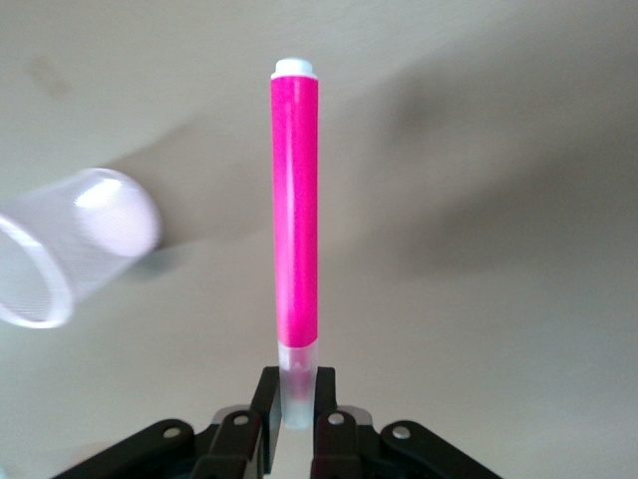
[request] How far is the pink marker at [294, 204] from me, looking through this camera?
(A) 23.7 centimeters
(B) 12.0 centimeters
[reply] B
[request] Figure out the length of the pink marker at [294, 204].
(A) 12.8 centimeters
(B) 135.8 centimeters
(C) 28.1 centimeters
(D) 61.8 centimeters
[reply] A
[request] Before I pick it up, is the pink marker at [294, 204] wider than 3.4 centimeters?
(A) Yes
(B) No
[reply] B
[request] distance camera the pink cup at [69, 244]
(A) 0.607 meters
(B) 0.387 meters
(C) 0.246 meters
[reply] C
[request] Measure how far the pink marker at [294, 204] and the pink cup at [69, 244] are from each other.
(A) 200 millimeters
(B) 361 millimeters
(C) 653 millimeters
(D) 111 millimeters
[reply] A
